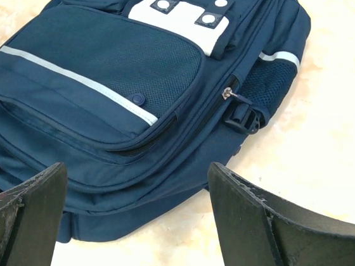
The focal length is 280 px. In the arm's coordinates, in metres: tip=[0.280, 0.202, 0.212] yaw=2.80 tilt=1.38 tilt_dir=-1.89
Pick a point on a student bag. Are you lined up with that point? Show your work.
Student bag: at (117, 72)
Where the gripper would land if lowered straight down: (165, 230)
Error right in the picture ≈ -0.032 m
Error up in the picture ≈ 0.129 m
Picture right, in the arm's axes = (cos(yaw), sin(yaw)) = (cos(2.80), sin(2.80)) = (-0.942, 0.335)
Picture up, in the arm's axes = (-sin(yaw), cos(yaw)) = (-0.335, -0.942)
Move = error right × picture right + error up × picture up = -0.032 × (-0.942, 0.335) + 0.129 × (-0.335, -0.942) = (-0.013, -0.132) m
Target = tip + move = (0.280, 0.202) + (-0.013, -0.132) = (0.267, 0.070) m
Distance to move = √((-0.013)² + (-0.132)²) = 0.133 m
Lined up (within 0.02 m)? 0.133 ≥ 0.02, so no
